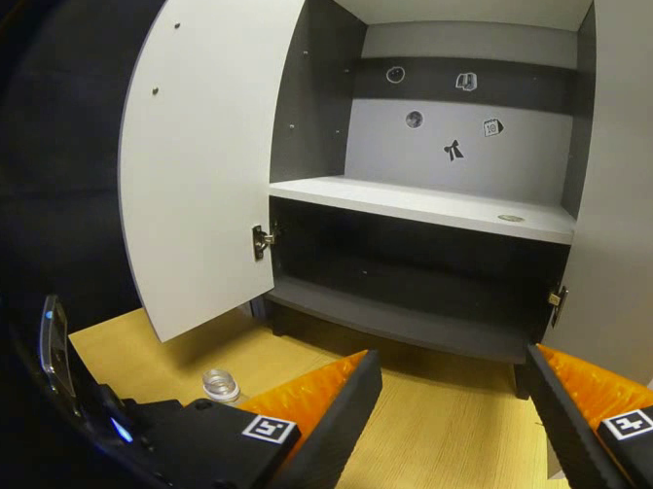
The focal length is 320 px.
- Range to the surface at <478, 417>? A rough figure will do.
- Approximately 404 millimetres.
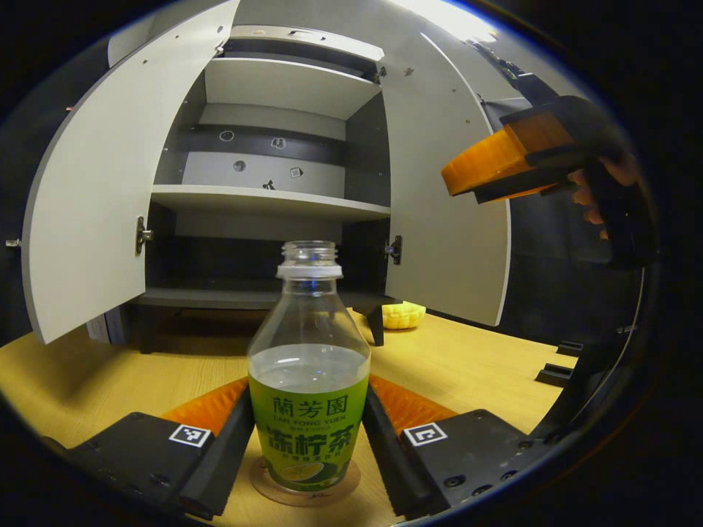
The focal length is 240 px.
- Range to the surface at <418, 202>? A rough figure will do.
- Approximately 409 millimetres.
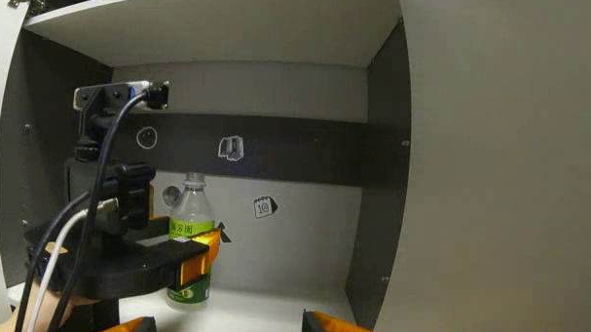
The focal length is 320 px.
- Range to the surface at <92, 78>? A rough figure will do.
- Approximately 467 millimetres.
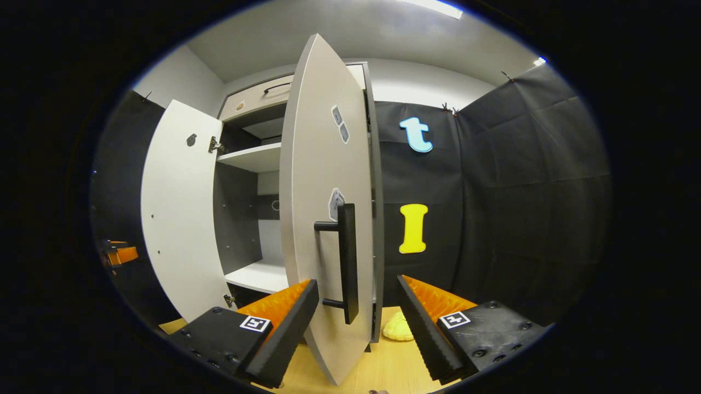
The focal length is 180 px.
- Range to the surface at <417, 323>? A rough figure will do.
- Approximately 76 millimetres.
